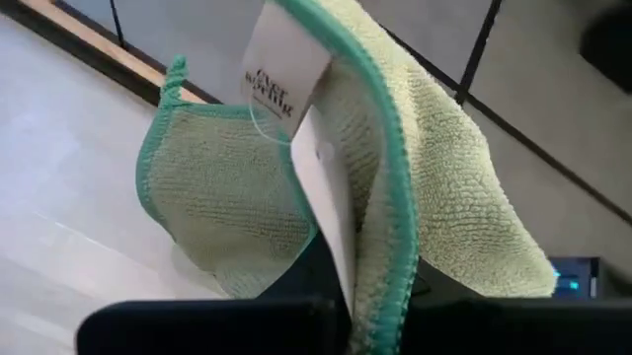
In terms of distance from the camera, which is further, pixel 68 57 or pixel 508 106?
pixel 508 106

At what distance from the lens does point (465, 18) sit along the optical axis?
2.54m

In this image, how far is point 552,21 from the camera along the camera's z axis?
3.09 metres

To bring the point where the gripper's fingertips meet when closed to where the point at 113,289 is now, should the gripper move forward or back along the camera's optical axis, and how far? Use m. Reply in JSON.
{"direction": "forward", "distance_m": 0.266}

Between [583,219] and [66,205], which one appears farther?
[583,219]

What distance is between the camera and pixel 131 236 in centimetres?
39.5

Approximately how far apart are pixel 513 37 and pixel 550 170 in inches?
46.77

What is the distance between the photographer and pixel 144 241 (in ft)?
1.31

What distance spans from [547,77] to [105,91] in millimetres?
3450

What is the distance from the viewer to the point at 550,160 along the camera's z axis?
2653mm

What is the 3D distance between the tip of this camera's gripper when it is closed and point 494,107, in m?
2.77

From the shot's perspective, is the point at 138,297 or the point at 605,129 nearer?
the point at 138,297

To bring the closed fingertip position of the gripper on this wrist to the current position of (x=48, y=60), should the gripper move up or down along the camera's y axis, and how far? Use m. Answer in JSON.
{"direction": "up", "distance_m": 0.168}

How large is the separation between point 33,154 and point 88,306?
0.19m

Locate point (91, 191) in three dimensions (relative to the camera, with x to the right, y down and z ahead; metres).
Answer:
(-0.278, 0.016, 0.388)

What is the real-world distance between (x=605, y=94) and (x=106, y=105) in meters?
4.25

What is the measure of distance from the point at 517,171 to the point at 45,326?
2829mm

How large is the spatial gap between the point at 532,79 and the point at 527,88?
132 mm

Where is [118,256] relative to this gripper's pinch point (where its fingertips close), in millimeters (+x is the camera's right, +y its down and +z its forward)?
(-253, 76, 275)

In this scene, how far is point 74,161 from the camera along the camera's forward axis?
0.39 metres

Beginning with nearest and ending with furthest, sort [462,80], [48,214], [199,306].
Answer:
[199,306]
[48,214]
[462,80]

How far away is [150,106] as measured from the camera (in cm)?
43.6

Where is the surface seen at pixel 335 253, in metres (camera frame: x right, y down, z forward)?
(0.004, 0.017, 0.074)

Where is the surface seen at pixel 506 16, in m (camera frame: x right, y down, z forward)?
(1.657, -1.437, 2.800)

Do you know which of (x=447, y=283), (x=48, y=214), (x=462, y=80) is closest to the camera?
(x=447, y=283)

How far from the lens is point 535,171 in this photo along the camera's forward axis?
2558 millimetres

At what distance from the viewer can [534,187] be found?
8.272ft
